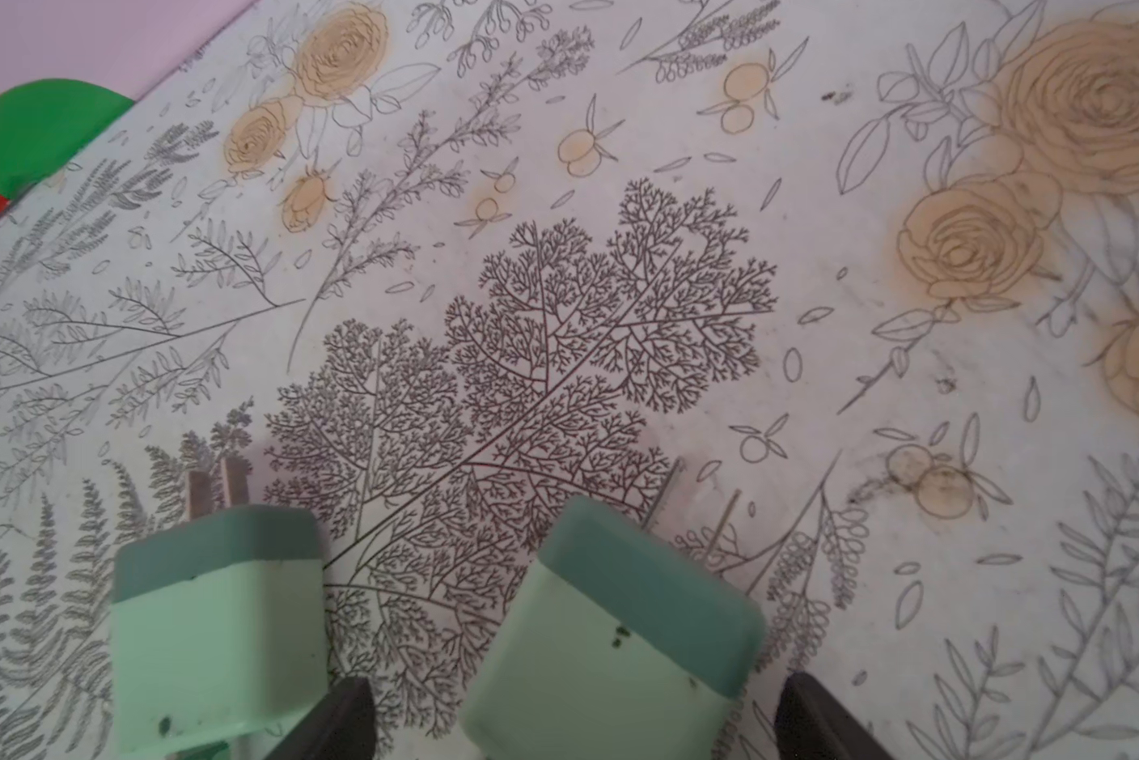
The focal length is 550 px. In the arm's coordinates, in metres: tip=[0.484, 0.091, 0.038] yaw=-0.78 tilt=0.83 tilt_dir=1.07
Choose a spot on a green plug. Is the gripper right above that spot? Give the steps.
Green plug: at (608, 684)
Where the gripper would land: (573, 708)
Error right in the picture ≈ 0.006 m
Error up in the picture ≈ 0.004 m
Picture right, in the arm's axes = (cos(yaw), sin(yaw)) = (cos(-0.78), sin(-0.78)) = (0.711, -0.703)
Picture up, in the arm's axes = (-sin(yaw), cos(yaw)) = (0.703, 0.711)
Move = error right · picture right + error up · picture up = 0.006 · (0.711, -0.703) + 0.004 · (0.703, 0.711) = (0.007, -0.001) m
Target = tip + move = (0.484, 0.091) + (0.007, -0.001) = (0.491, 0.090) m
Distance to move = √(0.007² + (-0.001)²) = 0.007 m
Lined up (within 0.02 m)? 0.007 < 0.02, so yes
